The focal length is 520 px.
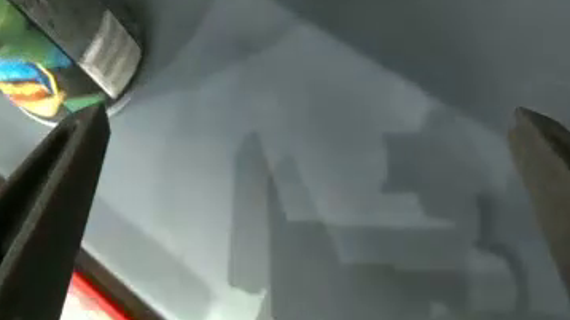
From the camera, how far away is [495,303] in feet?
0.687

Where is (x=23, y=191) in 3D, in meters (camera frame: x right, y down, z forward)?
(-0.047, 0.006, 0.092)

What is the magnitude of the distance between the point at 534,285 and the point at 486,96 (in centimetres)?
8.3

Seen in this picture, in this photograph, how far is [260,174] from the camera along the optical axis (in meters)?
0.232

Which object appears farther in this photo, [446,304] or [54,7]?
[446,304]

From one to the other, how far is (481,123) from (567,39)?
6.1cm

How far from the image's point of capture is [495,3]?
9.87 inches

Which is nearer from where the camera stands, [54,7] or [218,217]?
[54,7]

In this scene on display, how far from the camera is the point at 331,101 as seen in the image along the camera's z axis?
241 mm

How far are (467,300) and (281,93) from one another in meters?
0.119

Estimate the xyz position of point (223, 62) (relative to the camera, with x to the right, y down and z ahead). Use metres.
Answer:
(-0.030, -0.047, 0.251)

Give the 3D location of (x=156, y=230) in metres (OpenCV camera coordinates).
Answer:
(-0.056, 0.030, 0.227)

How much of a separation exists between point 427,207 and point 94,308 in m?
0.147

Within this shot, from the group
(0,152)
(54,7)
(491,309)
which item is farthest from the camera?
(0,152)

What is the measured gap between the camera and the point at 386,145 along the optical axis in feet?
0.762

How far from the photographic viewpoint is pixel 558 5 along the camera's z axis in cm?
24.8

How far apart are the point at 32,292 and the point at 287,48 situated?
7.44 inches

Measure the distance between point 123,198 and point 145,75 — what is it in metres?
0.061

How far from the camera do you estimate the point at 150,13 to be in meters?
0.262

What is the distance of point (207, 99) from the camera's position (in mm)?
245

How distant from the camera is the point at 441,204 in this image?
22.3cm

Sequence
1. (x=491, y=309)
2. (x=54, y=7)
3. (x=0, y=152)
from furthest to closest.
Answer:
(x=0, y=152) → (x=491, y=309) → (x=54, y=7)

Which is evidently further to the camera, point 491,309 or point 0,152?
point 0,152
